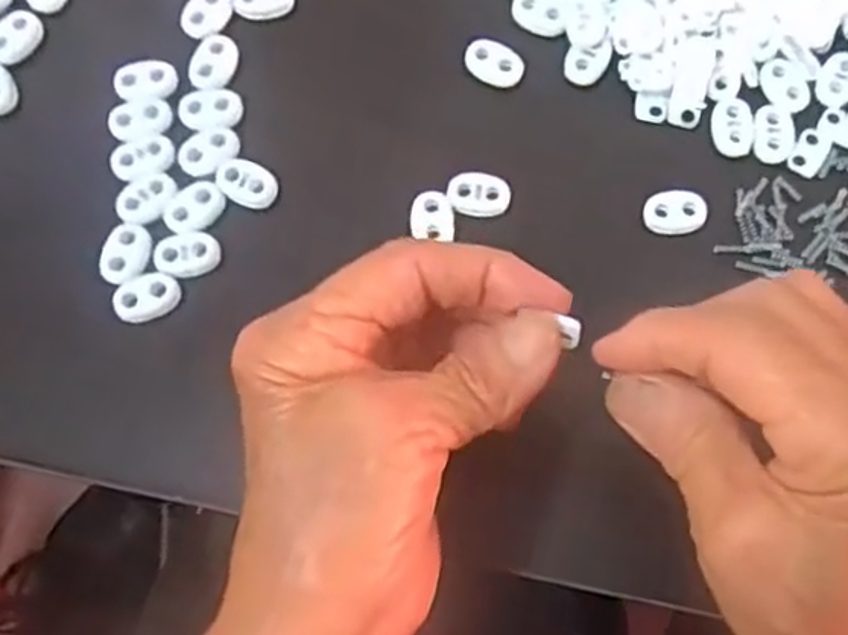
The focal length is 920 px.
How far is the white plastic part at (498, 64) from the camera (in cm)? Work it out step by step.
Opposite edges: (464, 51), (523, 76)
Physical span: about 2.4 cm
Span in the image = sqrt((523 - 464)^2 + (76 - 51)^2) = 64 px
Depth = focal length * physical span / span in the image = 920 * 2.4 / 64 = 34.5 cm
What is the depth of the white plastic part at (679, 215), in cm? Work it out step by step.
Opposite edges: (642, 212), (708, 212)
Physical span: about 2.4 cm
Span in the image = 708 - 642 = 66 px
Depth = focal length * physical span / span in the image = 920 * 2.4 / 66 = 33.5 cm
